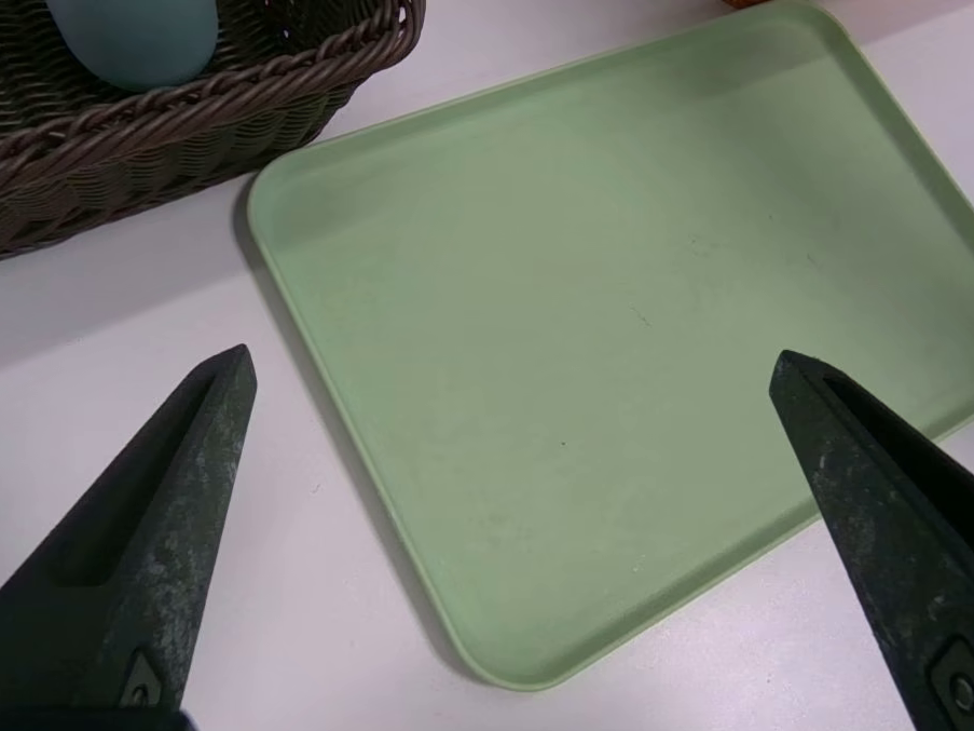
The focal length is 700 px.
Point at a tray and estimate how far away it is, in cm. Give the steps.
Location: (557, 252)
Edge pixels: (547, 73), (780, 540)
Size in pixels = sqrt((780 - 547)^2 + (540 - 73)^2) = 522 px
True size: about 27.2 cm
Distance = focal length * true size / size in pixels = 700 * 27.2 / 522 = 36.5 cm
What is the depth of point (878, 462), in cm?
9.2
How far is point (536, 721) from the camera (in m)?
0.287
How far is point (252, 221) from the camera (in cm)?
32.0
